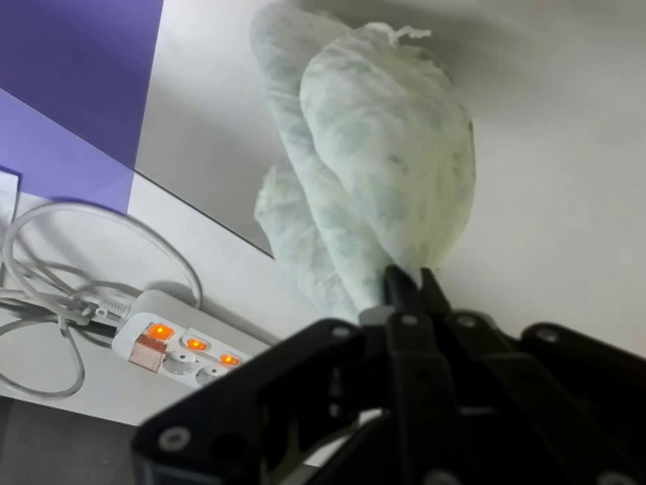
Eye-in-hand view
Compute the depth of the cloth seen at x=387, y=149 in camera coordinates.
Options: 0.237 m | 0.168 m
0.168 m
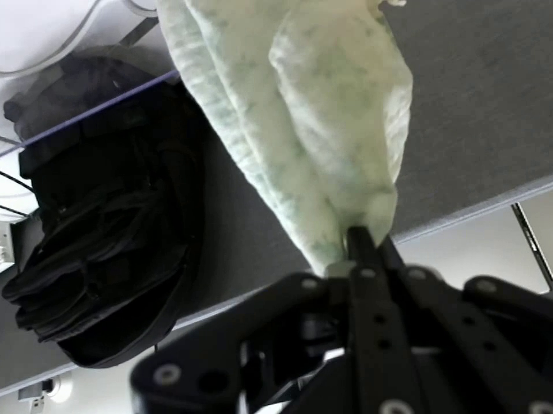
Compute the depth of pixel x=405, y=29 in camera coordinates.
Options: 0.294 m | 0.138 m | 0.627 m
0.627 m
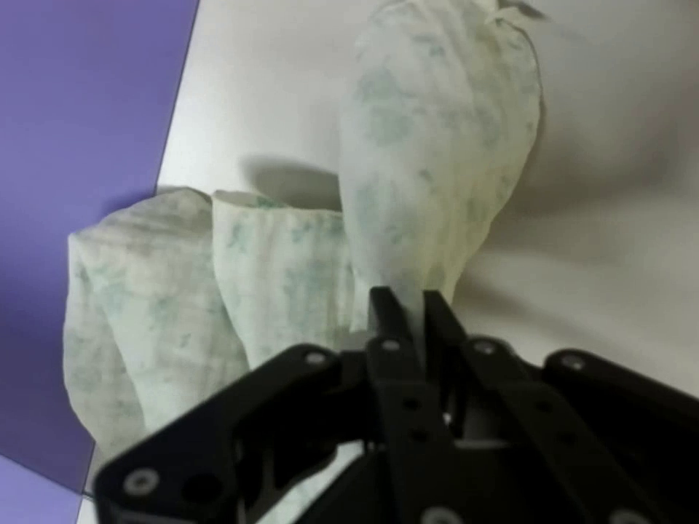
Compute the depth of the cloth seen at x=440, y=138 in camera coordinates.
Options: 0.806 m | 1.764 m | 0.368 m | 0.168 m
0.168 m
